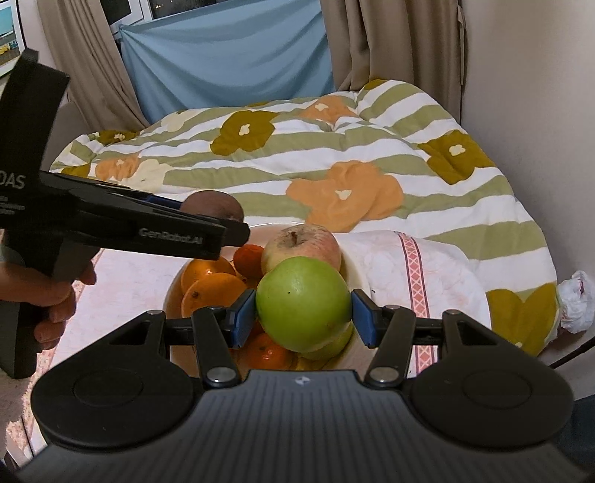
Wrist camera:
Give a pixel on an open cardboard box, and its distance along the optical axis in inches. not found
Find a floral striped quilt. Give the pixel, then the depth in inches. (335, 160), 28.8 inches
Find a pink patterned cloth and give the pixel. (439, 282)
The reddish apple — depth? approximately 9.1 inches
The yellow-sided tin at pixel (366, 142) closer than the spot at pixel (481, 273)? no yellow-sided tin visible
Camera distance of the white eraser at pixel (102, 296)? not found
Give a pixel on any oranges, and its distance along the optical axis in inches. (212, 294), 7.6 inches
